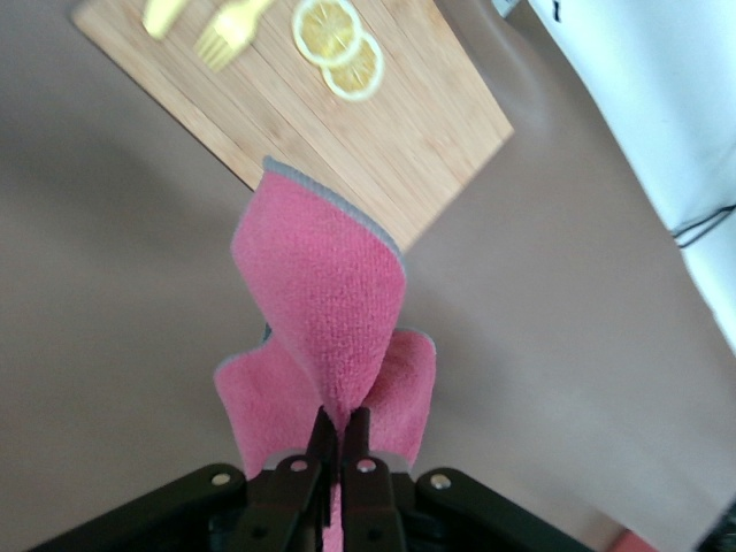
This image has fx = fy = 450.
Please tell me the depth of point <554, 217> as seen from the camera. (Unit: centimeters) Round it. 56 centimeters
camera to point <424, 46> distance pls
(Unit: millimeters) 414 millimeters
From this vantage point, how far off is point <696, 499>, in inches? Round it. 37 inches
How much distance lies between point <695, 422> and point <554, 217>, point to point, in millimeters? 601 millimeters
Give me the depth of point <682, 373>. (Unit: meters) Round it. 0.78 meters
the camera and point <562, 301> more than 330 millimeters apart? Yep
